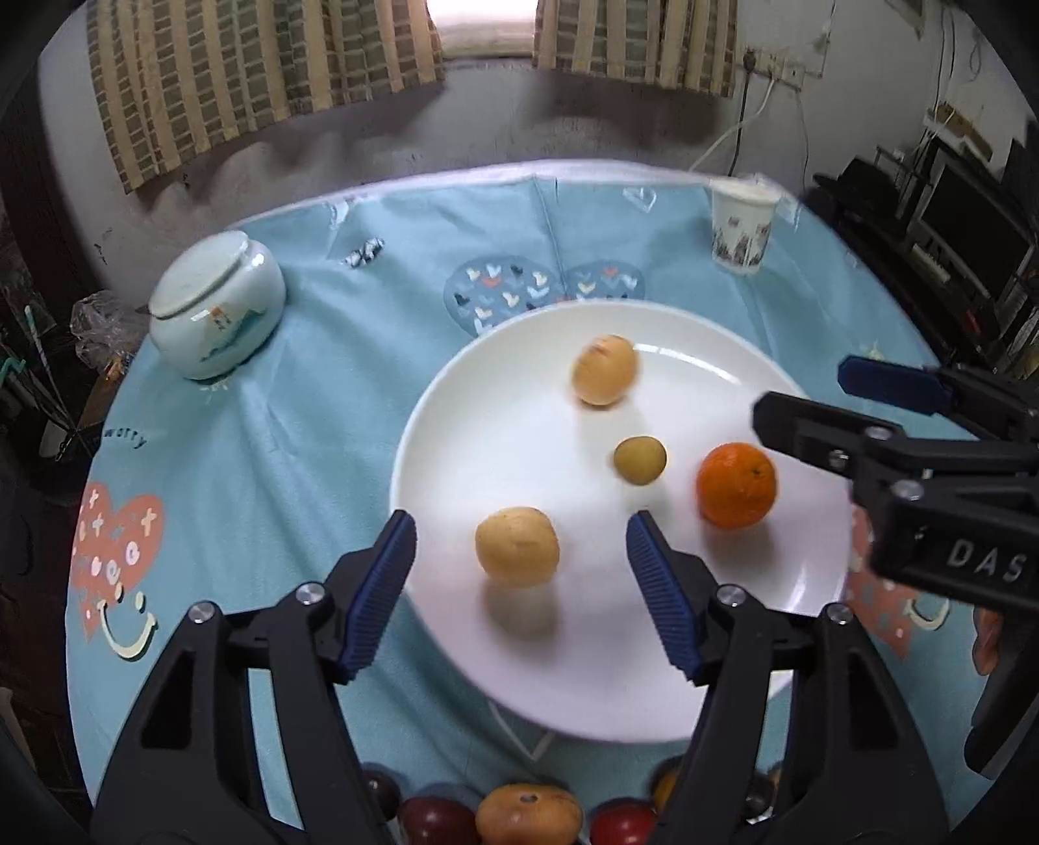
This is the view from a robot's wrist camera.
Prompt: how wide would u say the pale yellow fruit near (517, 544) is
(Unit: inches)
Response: That'd be about 1.4 inches.

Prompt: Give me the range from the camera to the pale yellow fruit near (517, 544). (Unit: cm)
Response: Around 16.2 centimeters.

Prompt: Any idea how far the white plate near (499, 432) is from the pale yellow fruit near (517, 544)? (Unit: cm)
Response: Just about 8.0 centimeters.

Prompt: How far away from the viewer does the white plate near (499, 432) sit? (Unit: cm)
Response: 22.8 centimeters, roughly.

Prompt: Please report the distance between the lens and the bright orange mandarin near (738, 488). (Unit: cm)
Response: 17.1 centimeters or so.

